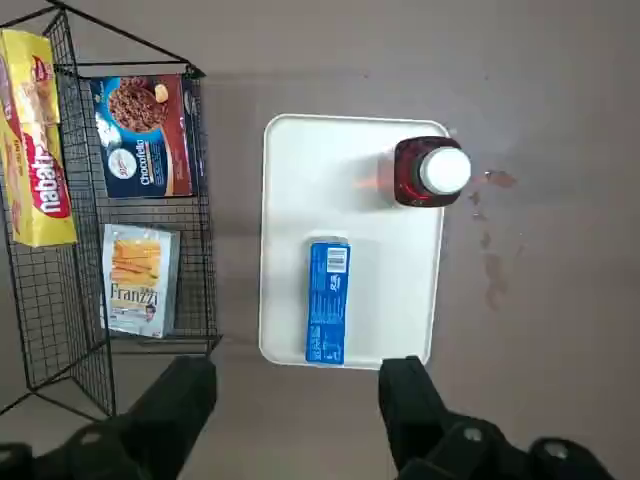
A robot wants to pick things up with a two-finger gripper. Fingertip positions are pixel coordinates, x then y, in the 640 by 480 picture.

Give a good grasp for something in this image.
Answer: [[303, 297], [352, 299]]

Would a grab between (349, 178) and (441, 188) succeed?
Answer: No

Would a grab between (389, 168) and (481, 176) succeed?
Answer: Yes

